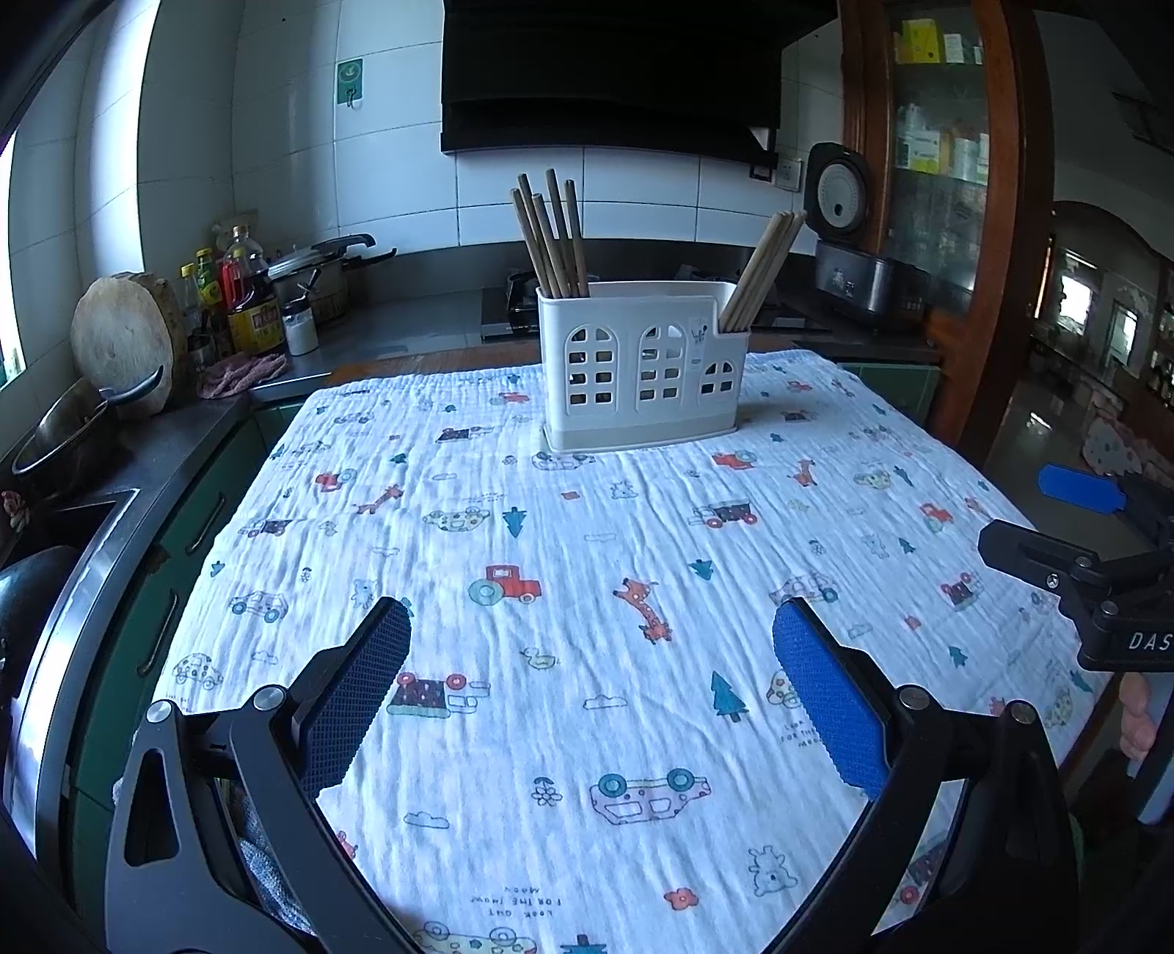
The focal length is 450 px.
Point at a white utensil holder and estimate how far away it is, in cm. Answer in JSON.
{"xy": [637, 362], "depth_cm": 37.6}
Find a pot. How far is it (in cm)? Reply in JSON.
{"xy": [291, 269], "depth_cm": 76.2}
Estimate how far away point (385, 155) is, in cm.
84.8
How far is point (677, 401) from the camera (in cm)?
40.8
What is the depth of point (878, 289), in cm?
87.7
